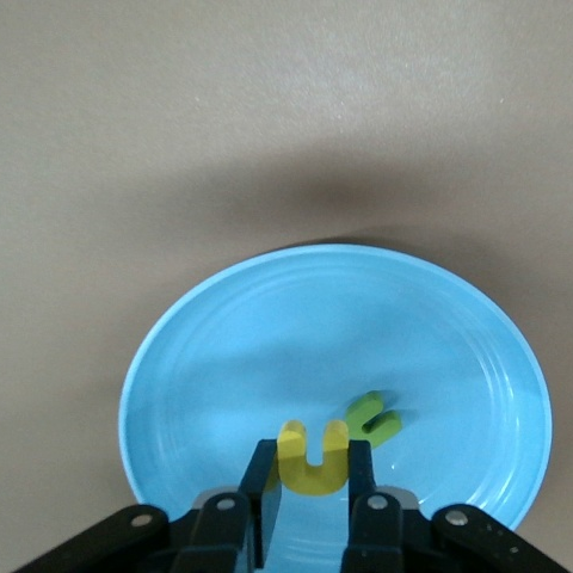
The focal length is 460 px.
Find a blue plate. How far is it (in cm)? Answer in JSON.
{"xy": [296, 331], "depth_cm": 21.2}
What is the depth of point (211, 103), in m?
0.19
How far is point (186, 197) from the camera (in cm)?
19.8
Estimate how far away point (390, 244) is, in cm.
20.6
